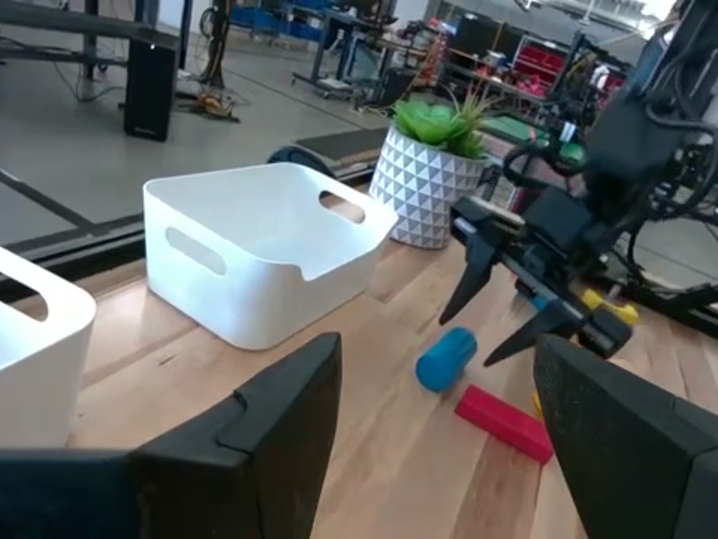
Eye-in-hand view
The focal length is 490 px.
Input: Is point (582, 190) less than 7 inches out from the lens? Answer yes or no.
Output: No.
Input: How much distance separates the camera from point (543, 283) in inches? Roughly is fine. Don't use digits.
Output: Fifteen inches.
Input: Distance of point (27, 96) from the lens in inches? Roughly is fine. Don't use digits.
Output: One hundred thirty inches.
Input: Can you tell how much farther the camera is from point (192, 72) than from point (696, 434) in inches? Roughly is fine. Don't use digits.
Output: One hundred seventy-seven inches.
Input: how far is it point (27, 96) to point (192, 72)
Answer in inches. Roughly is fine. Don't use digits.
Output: Sixty-one inches.
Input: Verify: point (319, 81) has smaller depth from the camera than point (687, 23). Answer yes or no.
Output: No.
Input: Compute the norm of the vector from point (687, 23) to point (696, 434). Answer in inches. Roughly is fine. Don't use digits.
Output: Fifteen inches.
